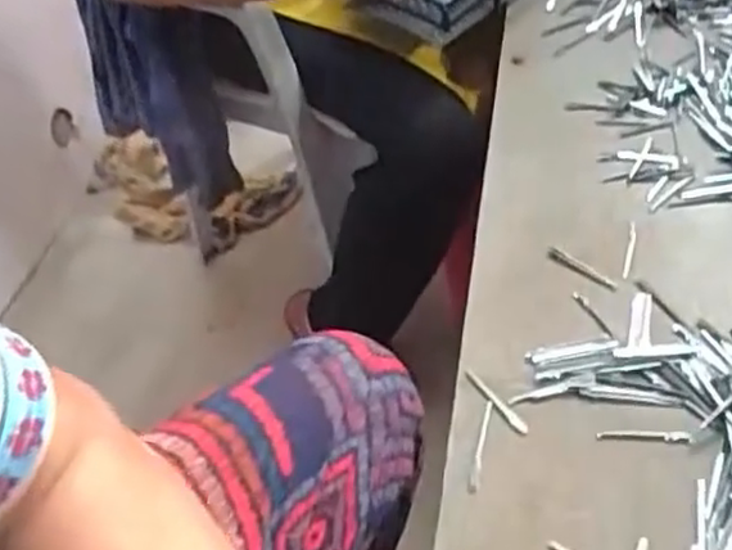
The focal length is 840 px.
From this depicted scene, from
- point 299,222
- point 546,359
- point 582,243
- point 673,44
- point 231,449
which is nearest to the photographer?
point 231,449

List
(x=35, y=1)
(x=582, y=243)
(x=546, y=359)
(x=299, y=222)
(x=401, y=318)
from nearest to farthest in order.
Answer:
(x=546, y=359) < (x=582, y=243) < (x=401, y=318) < (x=35, y=1) < (x=299, y=222)

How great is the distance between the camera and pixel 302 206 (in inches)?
60.21

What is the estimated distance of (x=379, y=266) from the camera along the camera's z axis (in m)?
1.103

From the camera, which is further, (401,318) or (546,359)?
(401,318)

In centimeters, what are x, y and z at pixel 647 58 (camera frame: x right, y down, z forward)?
(30.4, -23.5, 86.2)

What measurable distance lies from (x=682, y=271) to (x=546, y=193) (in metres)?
0.146

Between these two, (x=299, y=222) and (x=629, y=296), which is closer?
(x=629, y=296)

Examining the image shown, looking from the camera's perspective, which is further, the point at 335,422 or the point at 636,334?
the point at 636,334

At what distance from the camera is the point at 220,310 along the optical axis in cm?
135.5

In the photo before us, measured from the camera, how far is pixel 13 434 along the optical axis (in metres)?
0.323

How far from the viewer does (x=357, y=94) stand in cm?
96.8

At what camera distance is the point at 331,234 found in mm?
1117

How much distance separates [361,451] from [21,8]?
3.495 ft

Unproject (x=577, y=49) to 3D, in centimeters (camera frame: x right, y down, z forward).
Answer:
(23.1, -24.8, 88.6)

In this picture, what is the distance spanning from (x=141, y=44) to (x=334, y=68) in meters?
0.203

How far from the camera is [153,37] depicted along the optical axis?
937 millimetres

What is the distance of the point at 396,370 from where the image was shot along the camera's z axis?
61.9 cm

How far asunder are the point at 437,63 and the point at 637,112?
0.836 ft

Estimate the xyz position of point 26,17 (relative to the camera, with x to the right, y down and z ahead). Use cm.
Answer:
(-50.9, -39.7, 136.7)

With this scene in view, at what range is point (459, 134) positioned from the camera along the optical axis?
0.917 m

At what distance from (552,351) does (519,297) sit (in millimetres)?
64

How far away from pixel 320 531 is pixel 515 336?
20.1cm
